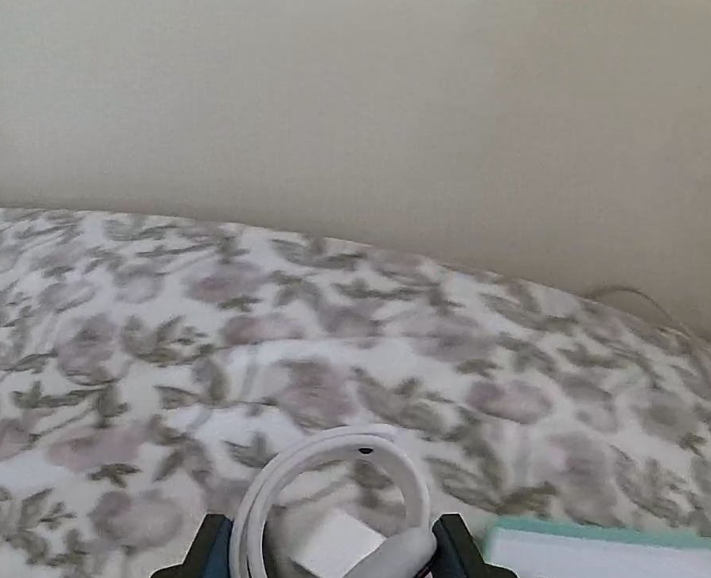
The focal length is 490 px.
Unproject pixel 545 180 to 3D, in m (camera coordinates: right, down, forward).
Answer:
(0.187, -0.115, 0.451)

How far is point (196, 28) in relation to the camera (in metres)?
0.43

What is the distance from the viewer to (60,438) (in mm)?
313

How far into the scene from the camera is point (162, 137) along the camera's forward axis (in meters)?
0.51

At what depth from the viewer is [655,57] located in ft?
1.15

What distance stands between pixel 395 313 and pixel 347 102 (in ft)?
0.70

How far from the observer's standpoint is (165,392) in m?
0.35

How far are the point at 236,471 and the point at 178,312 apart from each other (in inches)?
6.80

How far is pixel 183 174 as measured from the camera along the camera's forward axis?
1.734 feet

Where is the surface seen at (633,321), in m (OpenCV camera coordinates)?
(0.297, 0.020, 0.460)

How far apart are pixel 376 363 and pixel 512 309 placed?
0.508ft

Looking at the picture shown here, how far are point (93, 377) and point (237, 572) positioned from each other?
32.5cm

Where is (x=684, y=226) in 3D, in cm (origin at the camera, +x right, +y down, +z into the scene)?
(34.7, -8.8, 43.1)

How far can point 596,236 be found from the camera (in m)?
0.47

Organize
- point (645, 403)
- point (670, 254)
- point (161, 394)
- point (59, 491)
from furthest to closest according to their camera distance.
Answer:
1. point (670, 254)
2. point (645, 403)
3. point (161, 394)
4. point (59, 491)

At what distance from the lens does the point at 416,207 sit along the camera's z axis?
50.1 cm

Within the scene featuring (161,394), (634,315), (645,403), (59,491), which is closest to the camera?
(59,491)

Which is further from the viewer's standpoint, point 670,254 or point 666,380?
point 670,254

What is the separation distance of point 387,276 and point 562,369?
0.18m

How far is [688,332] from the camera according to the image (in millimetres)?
464

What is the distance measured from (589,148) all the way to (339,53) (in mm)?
249

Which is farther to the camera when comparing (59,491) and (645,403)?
(645,403)
